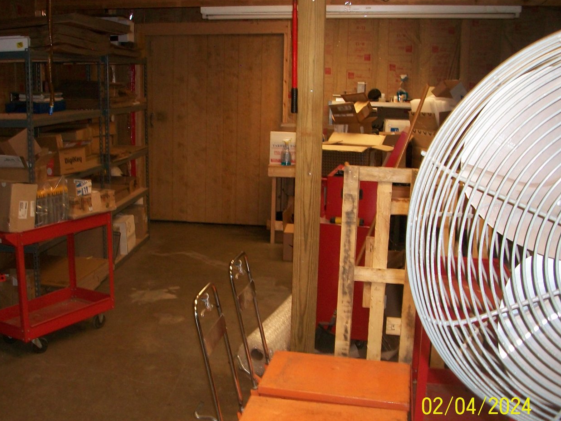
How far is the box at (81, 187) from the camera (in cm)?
437.5
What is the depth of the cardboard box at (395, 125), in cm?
595.1
